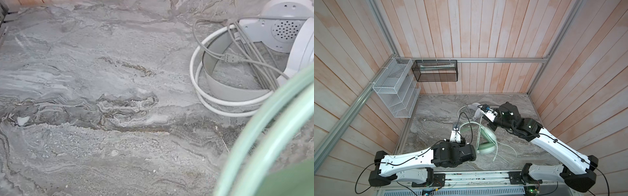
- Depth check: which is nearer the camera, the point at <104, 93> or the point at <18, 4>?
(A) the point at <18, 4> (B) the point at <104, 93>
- B
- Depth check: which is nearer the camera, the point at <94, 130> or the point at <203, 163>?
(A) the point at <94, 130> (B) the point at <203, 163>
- B
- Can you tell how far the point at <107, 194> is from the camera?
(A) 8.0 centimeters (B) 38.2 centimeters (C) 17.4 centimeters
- B
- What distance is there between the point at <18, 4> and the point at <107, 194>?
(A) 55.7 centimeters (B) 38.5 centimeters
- A
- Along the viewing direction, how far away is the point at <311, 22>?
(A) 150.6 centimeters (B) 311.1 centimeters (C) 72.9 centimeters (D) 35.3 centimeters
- D
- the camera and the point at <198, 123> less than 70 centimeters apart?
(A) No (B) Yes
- B
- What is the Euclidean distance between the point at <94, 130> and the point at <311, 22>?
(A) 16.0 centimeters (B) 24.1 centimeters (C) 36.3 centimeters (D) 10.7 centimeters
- C
